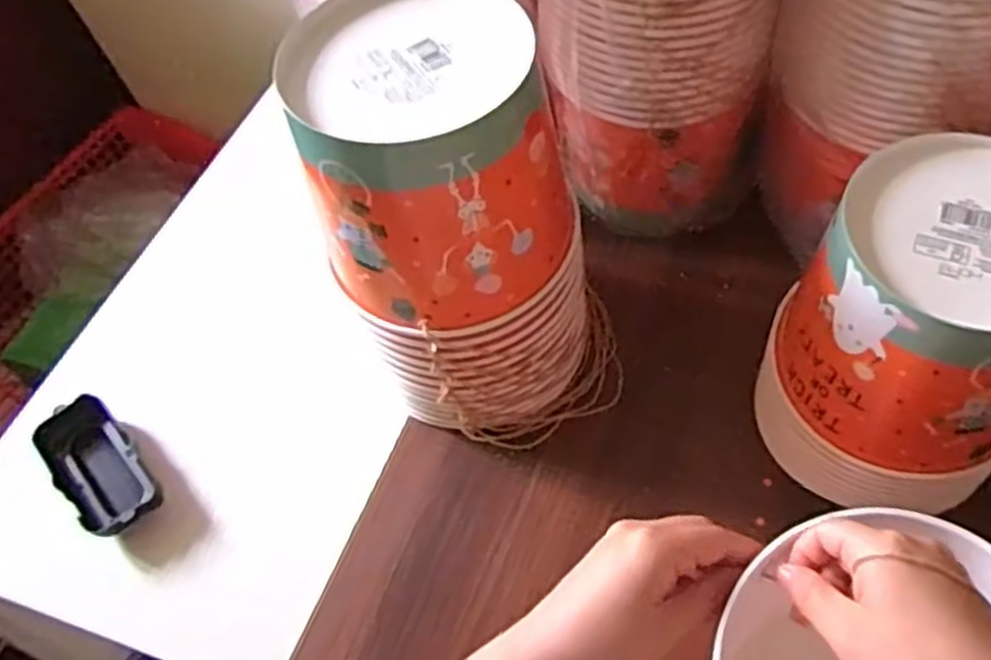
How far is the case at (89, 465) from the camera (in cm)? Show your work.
Endpoints: (57, 409), (135, 523)
Real size ≈ 9.4 cm
Size in the image = sqrt((135 - 57)^2 + (523 - 409)^2) = 138 px
Focal length ≈ 810 px
Depth = focal length * real size / size in the image = 810 * 9.4 / 138 = 55.2 cm
